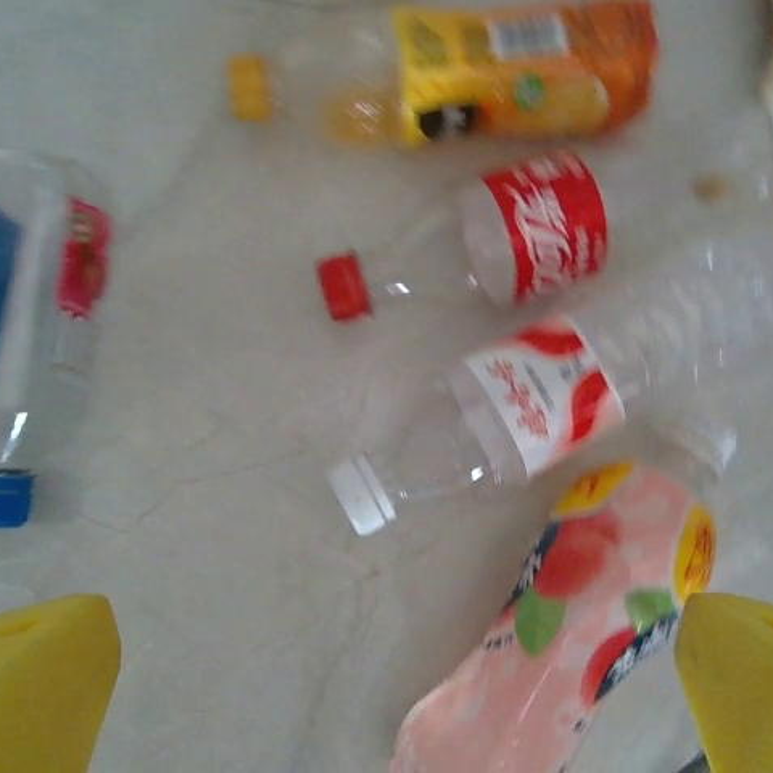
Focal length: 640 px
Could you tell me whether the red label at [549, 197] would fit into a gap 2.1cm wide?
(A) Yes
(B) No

B

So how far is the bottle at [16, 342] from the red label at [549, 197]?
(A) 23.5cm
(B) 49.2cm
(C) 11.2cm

A

